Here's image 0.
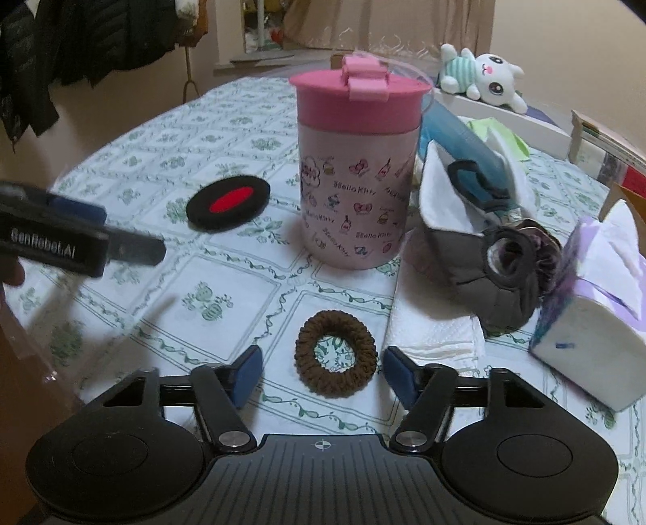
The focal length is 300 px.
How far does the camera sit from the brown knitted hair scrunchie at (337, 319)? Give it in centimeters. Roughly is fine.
18 cm
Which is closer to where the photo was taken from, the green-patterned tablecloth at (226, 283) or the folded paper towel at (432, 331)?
the folded paper towel
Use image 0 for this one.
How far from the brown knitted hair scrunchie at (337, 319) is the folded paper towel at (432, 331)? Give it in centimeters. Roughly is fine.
6 cm
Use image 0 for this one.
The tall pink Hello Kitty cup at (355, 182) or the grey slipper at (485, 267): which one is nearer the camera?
the grey slipper
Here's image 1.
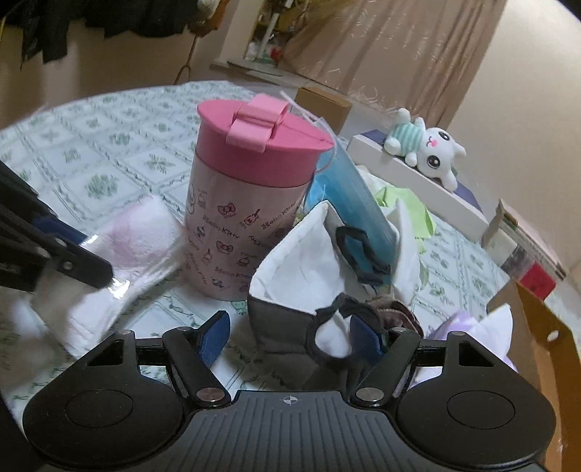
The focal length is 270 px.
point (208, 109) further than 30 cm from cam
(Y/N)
N
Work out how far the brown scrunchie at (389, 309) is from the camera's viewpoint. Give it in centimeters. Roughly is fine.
20 cm
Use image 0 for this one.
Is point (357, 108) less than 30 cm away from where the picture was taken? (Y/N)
Y
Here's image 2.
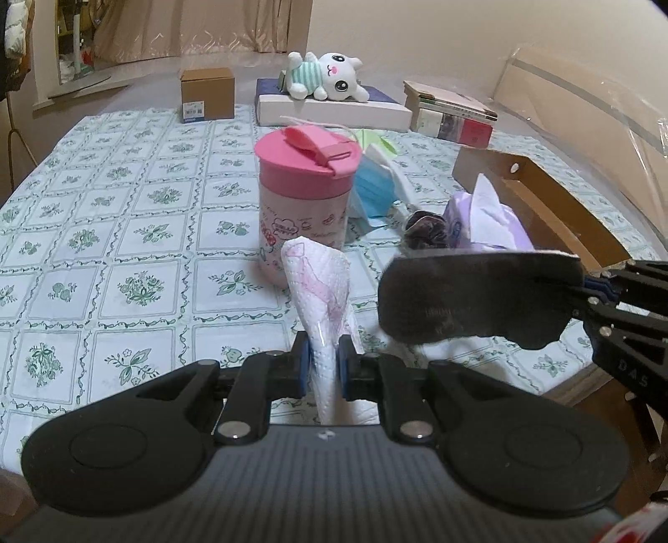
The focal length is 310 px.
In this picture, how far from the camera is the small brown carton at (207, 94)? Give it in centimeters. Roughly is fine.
57 cm
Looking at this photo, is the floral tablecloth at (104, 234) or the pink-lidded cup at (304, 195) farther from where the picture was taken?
the floral tablecloth
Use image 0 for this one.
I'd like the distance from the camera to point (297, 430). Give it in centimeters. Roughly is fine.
14 cm
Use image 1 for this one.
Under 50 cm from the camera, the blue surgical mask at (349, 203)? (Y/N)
Y
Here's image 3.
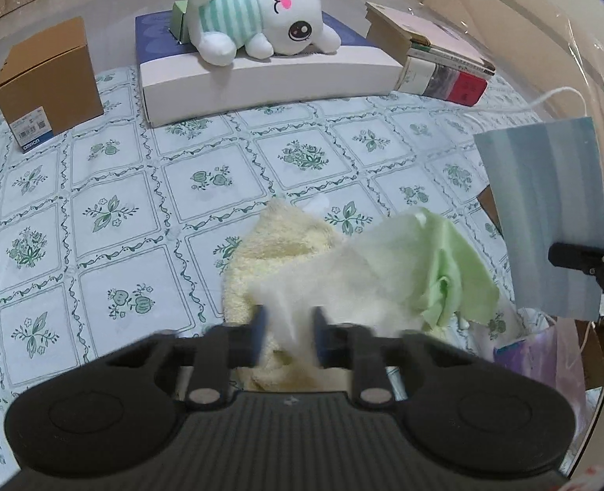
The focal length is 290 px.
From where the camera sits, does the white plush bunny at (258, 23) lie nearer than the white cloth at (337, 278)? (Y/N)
N
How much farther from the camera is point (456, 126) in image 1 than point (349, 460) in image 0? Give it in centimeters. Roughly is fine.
103 cm
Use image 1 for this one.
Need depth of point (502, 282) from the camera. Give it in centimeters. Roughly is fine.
42 cm
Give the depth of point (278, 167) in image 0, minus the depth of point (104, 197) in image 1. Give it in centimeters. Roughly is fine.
10 cm
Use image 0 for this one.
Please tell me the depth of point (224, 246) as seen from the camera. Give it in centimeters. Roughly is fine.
24 cm
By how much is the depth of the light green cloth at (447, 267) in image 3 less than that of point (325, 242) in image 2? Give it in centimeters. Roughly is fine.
10 cm
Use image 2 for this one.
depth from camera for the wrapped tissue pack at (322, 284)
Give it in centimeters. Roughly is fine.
16 cm
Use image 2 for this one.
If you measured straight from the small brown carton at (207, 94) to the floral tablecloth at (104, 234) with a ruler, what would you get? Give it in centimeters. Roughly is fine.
43 cm
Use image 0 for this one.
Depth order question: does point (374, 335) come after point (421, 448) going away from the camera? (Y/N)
Y
